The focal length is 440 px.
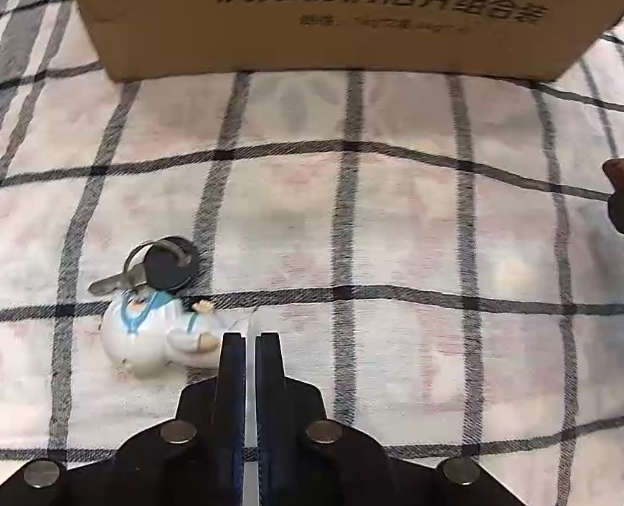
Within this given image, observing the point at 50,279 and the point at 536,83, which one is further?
the point at 536,83

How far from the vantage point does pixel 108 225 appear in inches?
6.19

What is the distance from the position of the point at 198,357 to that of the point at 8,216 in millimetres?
102

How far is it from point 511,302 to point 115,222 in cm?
16.3

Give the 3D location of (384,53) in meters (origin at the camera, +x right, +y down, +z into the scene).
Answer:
(0.034, -0.085, 0.176)

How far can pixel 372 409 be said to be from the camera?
15.3cm

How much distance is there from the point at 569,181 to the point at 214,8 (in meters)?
0.18

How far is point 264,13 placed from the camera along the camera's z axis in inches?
5.63

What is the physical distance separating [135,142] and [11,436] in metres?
0.13

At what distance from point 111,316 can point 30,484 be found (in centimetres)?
8.1

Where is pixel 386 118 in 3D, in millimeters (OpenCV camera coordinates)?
(34, -58, 184)

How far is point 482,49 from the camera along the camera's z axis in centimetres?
17.4

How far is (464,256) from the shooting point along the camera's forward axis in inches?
6.79

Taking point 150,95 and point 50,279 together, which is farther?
point 150,95

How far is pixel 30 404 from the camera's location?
136 mm

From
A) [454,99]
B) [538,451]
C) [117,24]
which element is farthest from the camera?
[454,99]

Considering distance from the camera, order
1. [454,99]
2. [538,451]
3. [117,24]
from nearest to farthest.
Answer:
1. [117,24]
2. [538,451]
3. [454,99]

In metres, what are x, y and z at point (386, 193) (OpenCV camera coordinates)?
(0.030, -0.024, 0.175)

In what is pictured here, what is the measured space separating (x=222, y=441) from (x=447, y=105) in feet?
0.56

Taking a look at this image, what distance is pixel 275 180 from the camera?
0.17 metres

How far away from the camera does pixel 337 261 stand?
0.542 ft

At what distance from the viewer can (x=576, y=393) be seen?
164mm

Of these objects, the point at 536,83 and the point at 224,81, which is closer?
the point at 224,81
